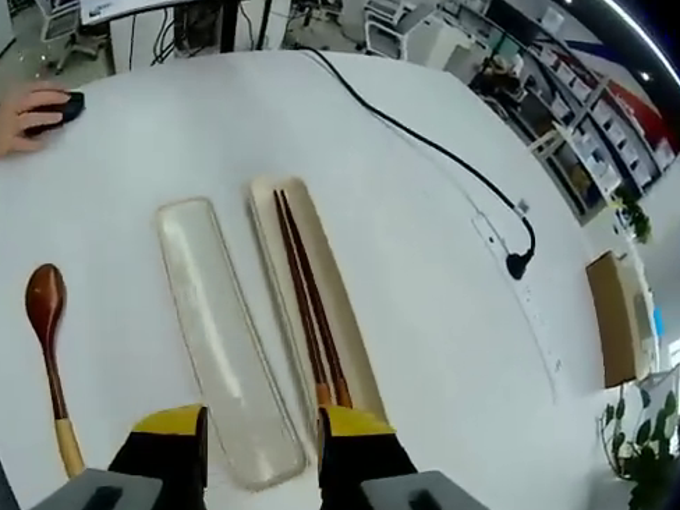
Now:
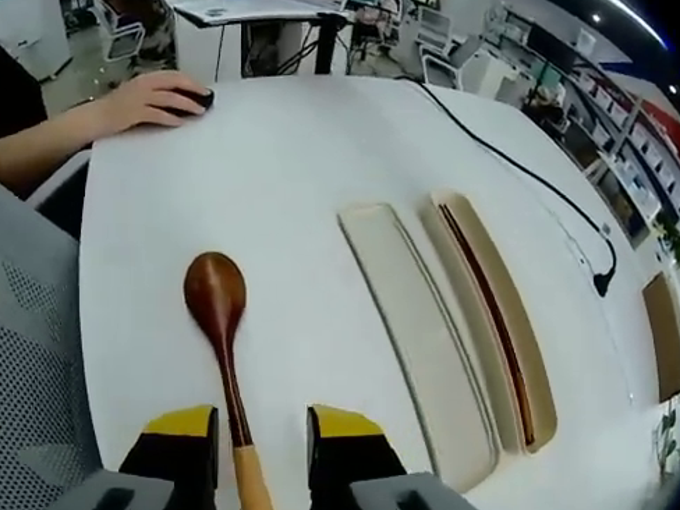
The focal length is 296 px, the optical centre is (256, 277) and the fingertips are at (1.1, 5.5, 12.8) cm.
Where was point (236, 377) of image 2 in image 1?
[56, 366]
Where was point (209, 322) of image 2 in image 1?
[37, 324]
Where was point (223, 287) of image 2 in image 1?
[45, 294]
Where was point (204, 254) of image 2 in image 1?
[41, 266]
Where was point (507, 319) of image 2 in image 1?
[330, 306]
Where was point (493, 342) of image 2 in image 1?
[301, 332]
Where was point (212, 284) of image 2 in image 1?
[38, 293]
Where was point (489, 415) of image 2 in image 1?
[289, 408]
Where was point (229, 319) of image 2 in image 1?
[49, 320]
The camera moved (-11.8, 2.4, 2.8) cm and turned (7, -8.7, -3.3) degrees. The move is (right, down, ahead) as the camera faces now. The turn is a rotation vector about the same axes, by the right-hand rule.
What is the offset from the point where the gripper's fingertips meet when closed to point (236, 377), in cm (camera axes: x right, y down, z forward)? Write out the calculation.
In image 1: (56, 366)
Lens distortion: too large to triangulate
Estimated depth ~ 16.7 cm
Right of the camera ~ -1.1 cm
Down from the camera ~ 5.9 cm
From the fingertips = (right, down, depth) - fingertips = (-1.1, 5.9, 16.7) - (1.1, 5.5, 12.8) = (-2.2, 0.4, 3.9) cm
Is that point where the fingertips would close? no
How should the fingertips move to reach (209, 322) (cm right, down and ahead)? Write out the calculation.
In image 1: (37, 324)
Lens distortion: too large to triangulate
Estimated depth ~ 17.6 cm
Right of the camera = (x - centre x) * depth / focal length = (209 - 256) * 17.6 / 296 = -2.8 cm
Down from the camera = (y - centre y) * depth / focal length = (322 - 277) * 17.6 / 296 = 2.7 cm
From the fingertips = (right, down, depth) - fingertips = (-2.8, 2.7, 17.6) - (1.1, 5.5, 12.8) = (-3.9, -2.8, 4.8) cm
Is that point where the fingertips would close? no
